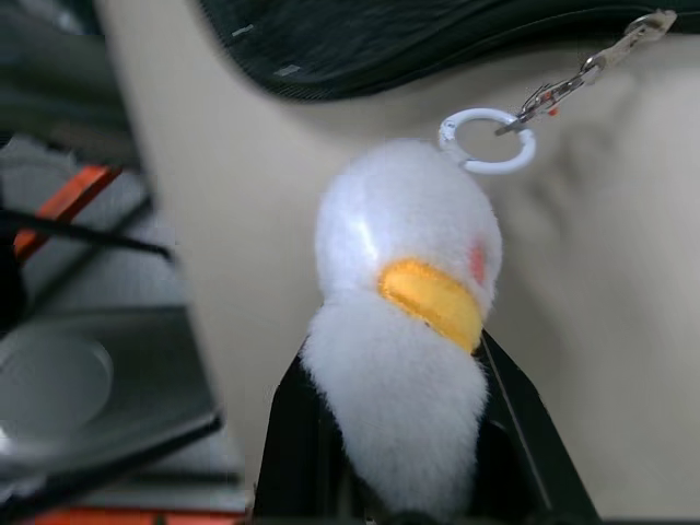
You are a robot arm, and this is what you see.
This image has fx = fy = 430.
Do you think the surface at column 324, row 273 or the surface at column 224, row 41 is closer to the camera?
The surface at column 324, row 273
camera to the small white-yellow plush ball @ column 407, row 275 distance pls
About 6.6 cm
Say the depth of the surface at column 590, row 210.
About 12.2 cm
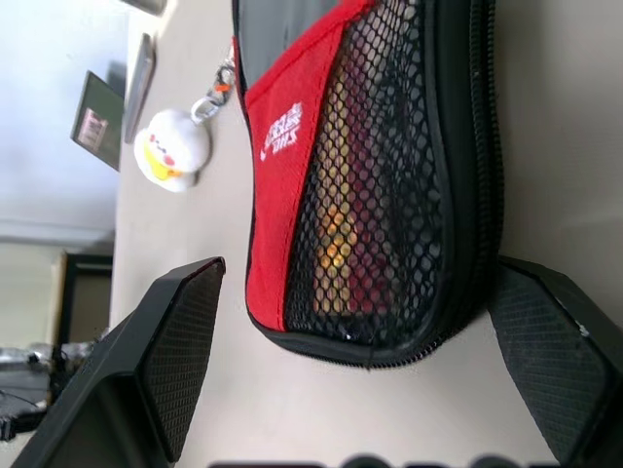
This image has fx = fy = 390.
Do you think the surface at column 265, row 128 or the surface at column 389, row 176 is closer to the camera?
The surface at column 389, row 176
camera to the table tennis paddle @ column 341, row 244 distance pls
About 12.1 cm
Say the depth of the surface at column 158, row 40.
About 49.3 cm
